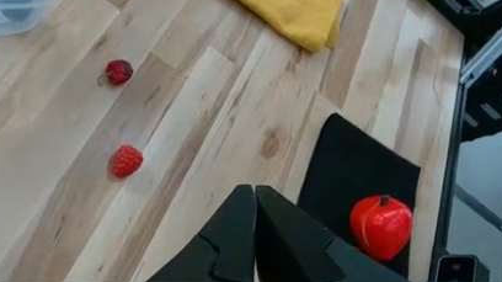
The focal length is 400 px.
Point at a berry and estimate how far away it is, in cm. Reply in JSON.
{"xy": [127, 158], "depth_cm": 32.4}
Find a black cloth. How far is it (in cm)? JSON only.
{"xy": [359, 170], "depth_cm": 44.7}
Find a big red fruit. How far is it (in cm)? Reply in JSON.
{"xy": [382, 217], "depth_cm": 39.3}
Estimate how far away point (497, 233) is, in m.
2.04
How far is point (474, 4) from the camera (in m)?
0.67
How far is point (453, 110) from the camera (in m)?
0.59
